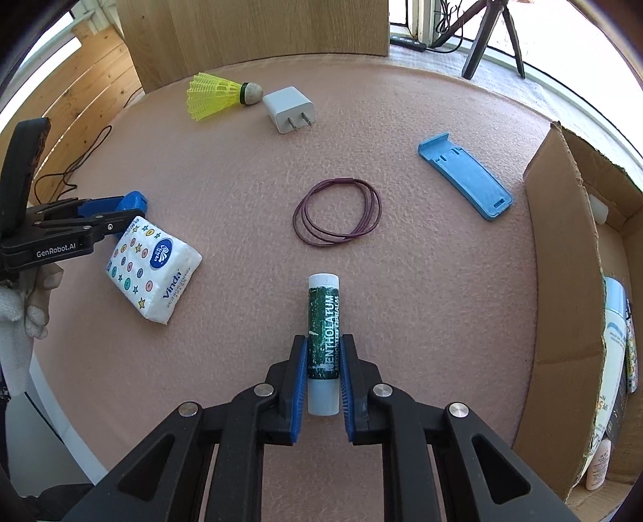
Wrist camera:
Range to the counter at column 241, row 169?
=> approximately 18.2 cm
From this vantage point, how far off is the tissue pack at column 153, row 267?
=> approximately 12.9 cm
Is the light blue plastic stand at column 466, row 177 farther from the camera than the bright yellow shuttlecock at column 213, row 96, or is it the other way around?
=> the bright yellow shuttlecock
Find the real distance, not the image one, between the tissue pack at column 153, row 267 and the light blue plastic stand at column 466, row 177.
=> approximately 22.1 cm
